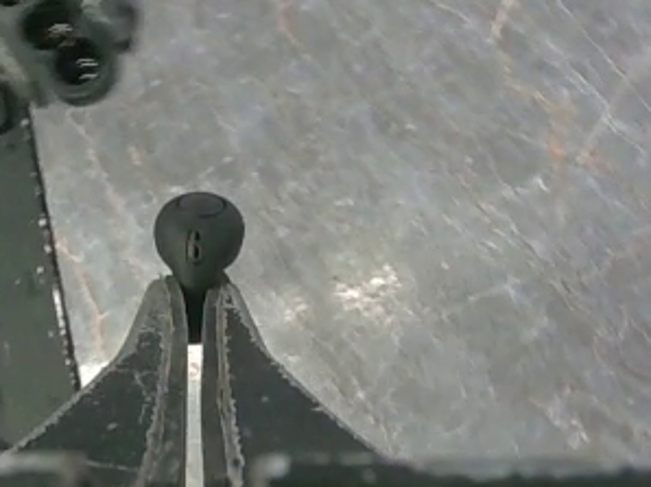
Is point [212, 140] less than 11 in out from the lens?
No
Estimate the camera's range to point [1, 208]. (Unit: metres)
Roughly 0.531 m
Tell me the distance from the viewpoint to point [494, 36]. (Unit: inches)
Roughly 20.3 in
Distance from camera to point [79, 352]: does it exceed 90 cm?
No
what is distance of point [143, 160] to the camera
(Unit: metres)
Roughly 0.528 m
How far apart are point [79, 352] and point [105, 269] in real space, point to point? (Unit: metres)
Roughly 0.052 m
